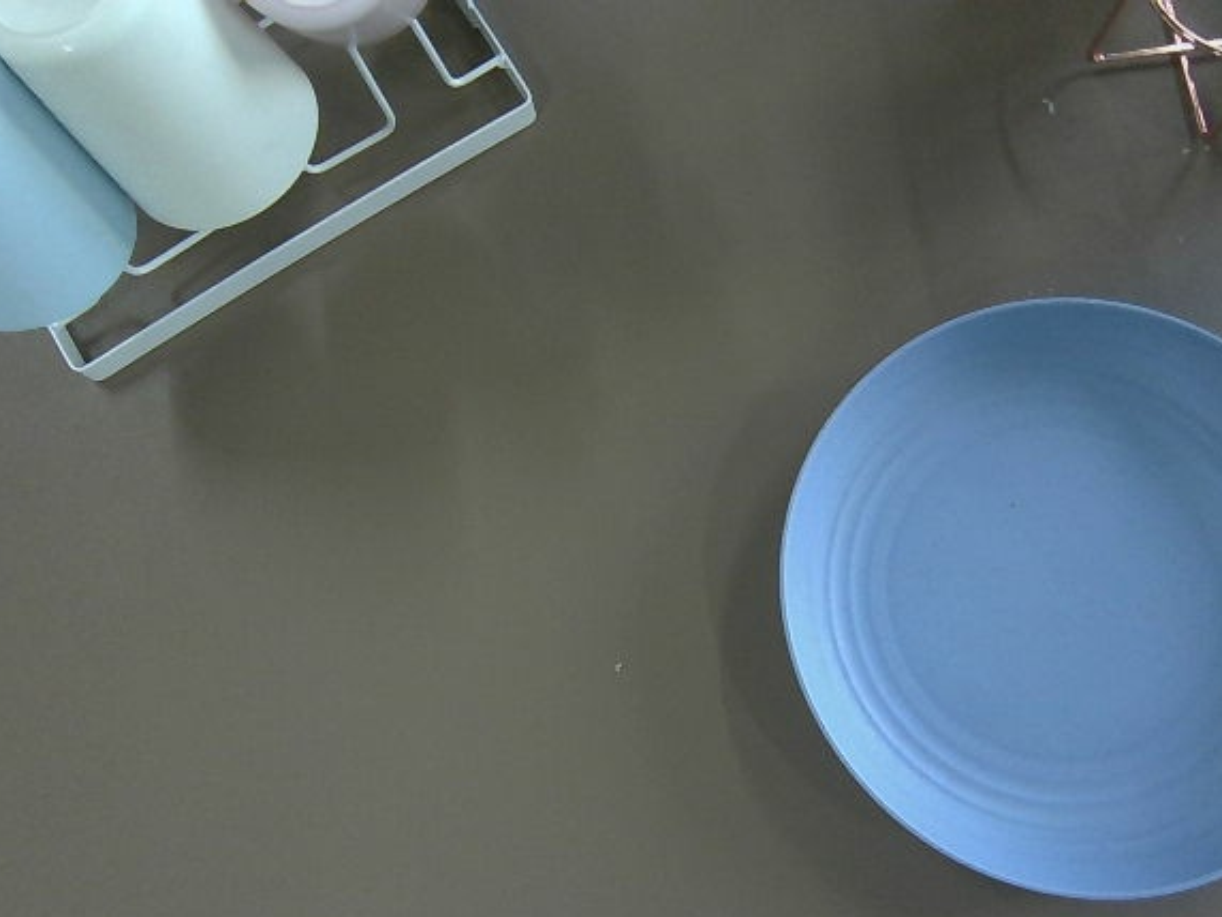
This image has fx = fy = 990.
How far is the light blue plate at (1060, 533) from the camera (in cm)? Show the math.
Actual size ≈ 22.5 cm
Edge pixels: (1057, 300), (1057, 892)
Size in the image = 892 − 300 = 592 px
Distance = focal length × actual size / size in the image = 990 × 22.5 / 592 = 37.6 cm
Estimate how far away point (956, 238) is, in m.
0.427
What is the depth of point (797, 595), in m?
0.385
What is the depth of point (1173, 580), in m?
0.395
